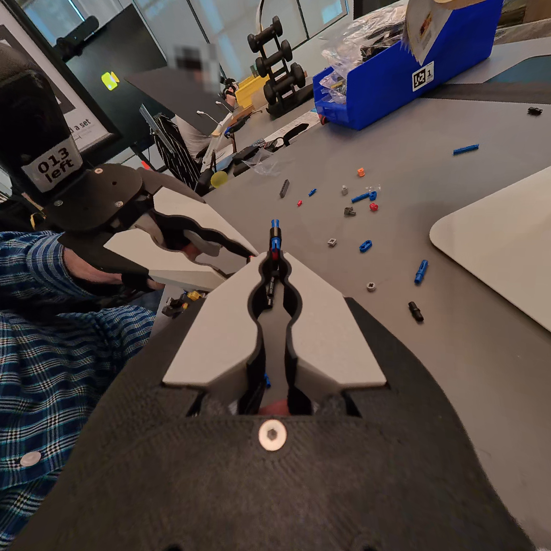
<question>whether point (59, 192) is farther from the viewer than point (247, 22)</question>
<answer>Nope</answer>
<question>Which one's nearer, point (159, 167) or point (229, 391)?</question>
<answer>Point (229, 391)</answer>
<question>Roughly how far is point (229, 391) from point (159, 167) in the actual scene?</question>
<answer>Approximately 4479 millimetres</answer>
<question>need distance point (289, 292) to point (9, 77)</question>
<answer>Approximately 174 millimetres</answer>
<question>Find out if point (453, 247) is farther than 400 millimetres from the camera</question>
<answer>Nope</answer>
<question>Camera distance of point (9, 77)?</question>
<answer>Approximately 114 millimetres</answer>
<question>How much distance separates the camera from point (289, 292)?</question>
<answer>Approximately 103 millimetres</answer>
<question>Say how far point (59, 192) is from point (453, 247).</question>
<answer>Approximately 324 millimetres</answer>
